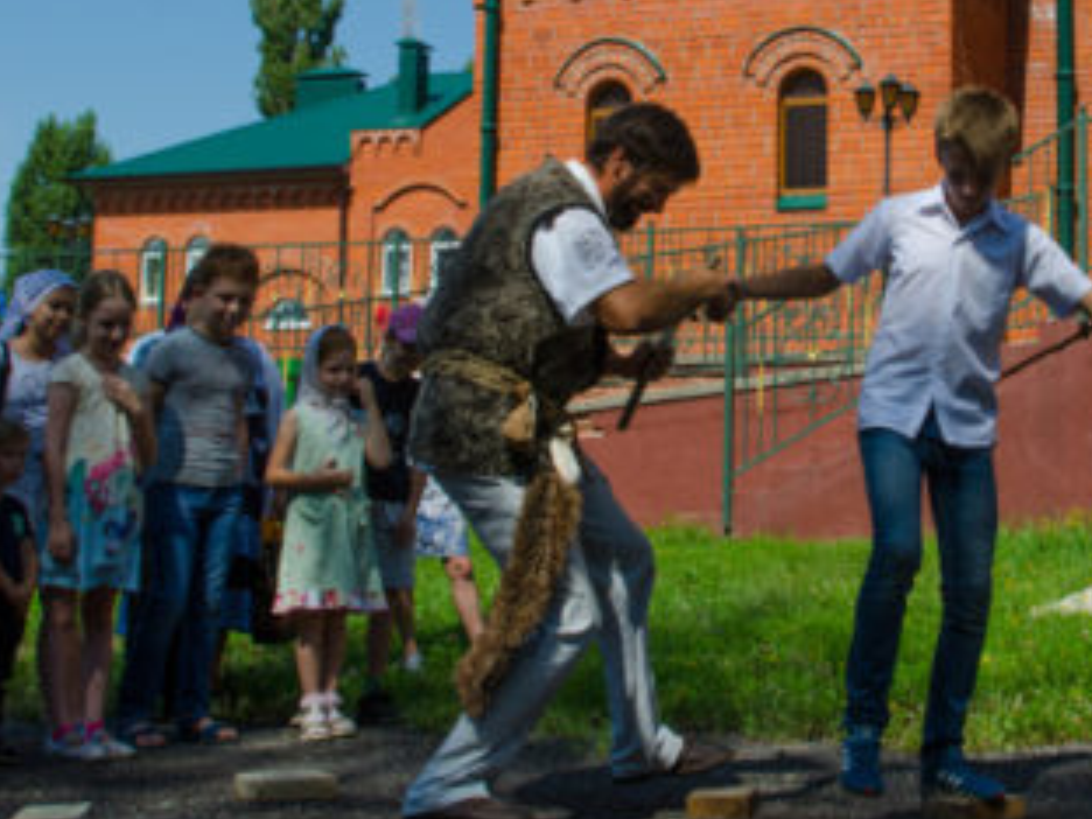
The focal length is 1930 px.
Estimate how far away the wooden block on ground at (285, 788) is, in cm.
589.8
